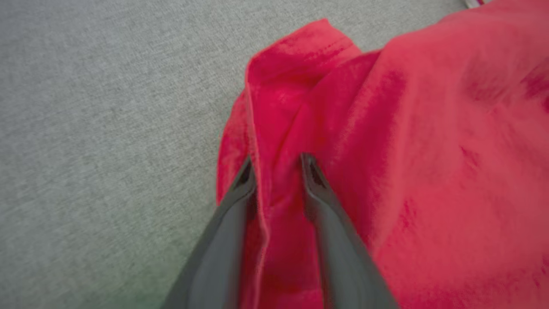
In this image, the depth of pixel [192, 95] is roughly 4.4 inches.
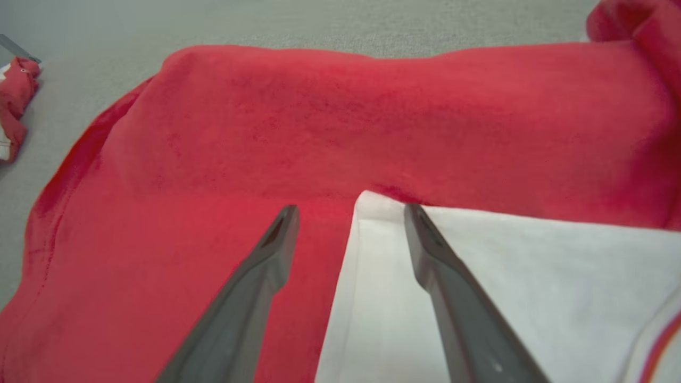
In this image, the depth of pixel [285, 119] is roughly 5.7 inches.
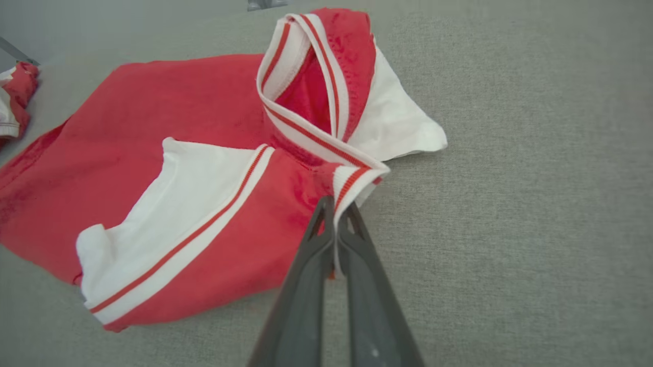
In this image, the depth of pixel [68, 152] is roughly 9.8 inches.
